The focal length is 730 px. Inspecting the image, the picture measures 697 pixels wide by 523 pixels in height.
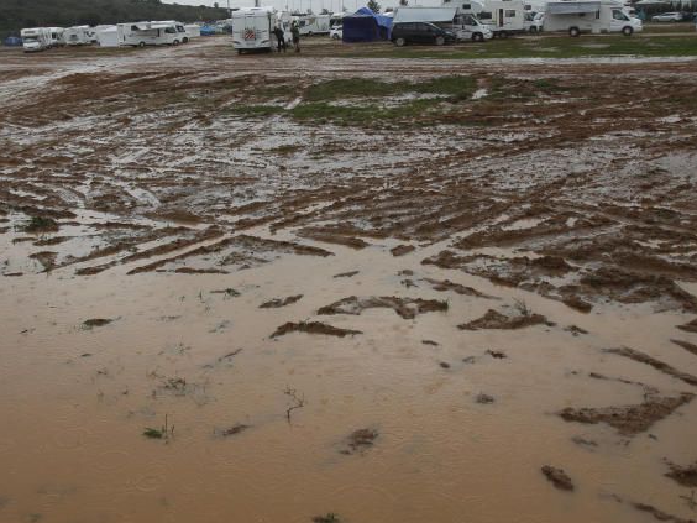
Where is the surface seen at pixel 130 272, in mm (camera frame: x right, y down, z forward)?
(-2032, 99, 6756)

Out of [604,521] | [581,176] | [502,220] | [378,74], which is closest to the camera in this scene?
[604,521]

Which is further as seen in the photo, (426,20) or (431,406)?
(426,20)

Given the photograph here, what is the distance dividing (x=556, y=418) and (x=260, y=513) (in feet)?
5.87

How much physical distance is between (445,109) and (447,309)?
10.6 meters

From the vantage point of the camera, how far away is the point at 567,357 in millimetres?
4964

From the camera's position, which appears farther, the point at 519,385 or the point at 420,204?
the point at 420,204

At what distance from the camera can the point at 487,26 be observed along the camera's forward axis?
1836 inches

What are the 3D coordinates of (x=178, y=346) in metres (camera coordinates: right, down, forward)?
(-1.23, 0.61, 5.28)

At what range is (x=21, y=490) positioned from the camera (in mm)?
3788

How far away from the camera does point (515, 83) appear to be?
730 inches

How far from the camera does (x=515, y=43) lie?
38866mm

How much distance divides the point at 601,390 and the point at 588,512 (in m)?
1.17

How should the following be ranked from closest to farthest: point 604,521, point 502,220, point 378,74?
point 604,521 < point 502,220 < point 378,74

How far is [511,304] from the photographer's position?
5.79 m

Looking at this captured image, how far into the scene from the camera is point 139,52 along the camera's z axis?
5144cm

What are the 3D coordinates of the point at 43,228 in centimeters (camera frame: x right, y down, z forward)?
(-349, -38, 823)

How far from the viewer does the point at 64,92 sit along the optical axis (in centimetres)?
2338

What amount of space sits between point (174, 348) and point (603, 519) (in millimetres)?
3048

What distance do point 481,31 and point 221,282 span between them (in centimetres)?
4069

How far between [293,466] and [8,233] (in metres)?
5.68

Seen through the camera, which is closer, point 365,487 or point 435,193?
point 365,487

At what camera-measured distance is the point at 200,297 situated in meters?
6.16
